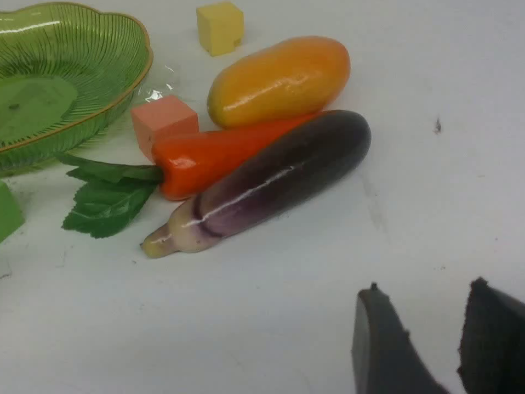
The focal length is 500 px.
### Which side of the pink cube at (164,118), right or left as the camera sees it, would you poke so that it slides closer to the aubergine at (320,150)?
left

### In the picture, if the aubergine slid a little to the right, would the sideways gap between the aubergine and the pink cube at (164,118) widen?
yes

### Would a gripper entering from the right border of the photo reach the green plate at (11,83) sooner than one entering from the left border?
no

